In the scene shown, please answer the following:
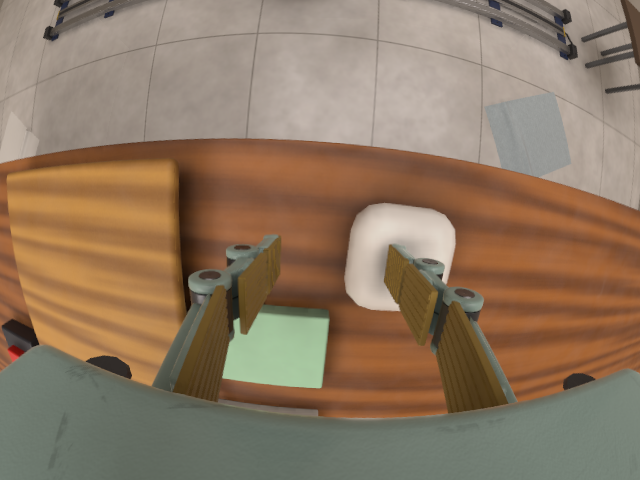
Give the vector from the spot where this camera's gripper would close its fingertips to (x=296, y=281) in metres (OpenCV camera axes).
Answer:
(-0.035, 0.022, 0.090)

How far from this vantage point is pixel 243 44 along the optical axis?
863mm

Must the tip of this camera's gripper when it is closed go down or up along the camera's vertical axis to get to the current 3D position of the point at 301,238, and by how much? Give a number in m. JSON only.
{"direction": "up", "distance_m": 0.022}

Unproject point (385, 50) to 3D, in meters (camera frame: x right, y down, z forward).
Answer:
(0.244, -0.707, 0.873)

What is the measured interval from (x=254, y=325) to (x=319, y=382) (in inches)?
4.05

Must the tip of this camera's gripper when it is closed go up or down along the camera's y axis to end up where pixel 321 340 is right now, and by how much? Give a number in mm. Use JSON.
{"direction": "down", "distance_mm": 84}

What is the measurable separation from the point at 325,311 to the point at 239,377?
133mm

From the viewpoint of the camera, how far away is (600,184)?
0.982 metres

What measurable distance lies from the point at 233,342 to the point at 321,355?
96mm

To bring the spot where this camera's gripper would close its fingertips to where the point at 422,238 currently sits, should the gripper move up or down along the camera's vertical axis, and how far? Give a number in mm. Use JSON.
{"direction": "up", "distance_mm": 22}

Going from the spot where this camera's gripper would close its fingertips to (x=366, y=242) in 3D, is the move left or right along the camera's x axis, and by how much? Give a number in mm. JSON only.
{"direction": "right", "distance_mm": 28}

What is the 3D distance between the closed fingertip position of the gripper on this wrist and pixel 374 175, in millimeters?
112

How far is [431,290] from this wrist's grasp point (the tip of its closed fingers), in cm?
8.3

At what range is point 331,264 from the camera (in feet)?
0.934

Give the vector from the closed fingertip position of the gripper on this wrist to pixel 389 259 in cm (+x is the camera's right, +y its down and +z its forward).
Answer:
(4.2, -0.6, 1.1)

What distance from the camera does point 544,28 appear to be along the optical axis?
0.792 meters

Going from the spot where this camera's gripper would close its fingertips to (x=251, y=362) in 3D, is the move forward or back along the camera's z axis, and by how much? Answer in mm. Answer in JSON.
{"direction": "forward", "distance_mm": 91}

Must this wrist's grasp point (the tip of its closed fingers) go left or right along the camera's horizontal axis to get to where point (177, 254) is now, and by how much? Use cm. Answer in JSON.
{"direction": "left", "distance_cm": 14.6}

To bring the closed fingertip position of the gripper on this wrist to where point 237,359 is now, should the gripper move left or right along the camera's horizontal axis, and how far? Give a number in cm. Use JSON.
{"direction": "left", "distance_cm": 10.3}

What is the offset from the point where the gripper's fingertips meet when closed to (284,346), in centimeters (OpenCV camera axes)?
(-4.8, 9.2, 8.5)
